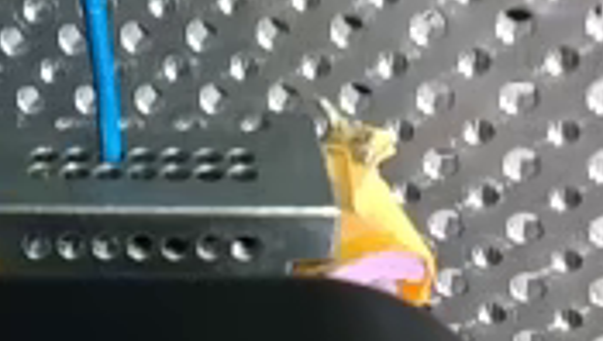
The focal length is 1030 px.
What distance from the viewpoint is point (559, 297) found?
0.985ft

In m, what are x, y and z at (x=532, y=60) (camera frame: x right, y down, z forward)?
(0.055, -0.027, 0.264)

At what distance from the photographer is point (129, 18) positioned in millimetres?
283

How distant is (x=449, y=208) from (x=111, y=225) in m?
0.194

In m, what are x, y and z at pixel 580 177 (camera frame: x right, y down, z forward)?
(0.070, 0.001, 0.279)

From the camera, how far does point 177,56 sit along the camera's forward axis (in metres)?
0.286

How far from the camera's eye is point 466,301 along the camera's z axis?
1.011ft

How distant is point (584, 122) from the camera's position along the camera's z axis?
0.270 meters

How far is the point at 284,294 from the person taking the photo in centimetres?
8.9

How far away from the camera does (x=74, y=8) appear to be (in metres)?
0.284

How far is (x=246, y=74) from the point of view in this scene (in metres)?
0.285

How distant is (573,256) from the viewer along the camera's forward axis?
293 mm

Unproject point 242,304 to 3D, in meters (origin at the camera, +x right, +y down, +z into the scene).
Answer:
(-0.005, 0.011, 0.087)

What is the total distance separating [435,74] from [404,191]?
38 millimetres

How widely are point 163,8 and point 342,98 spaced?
5.4 centimetres
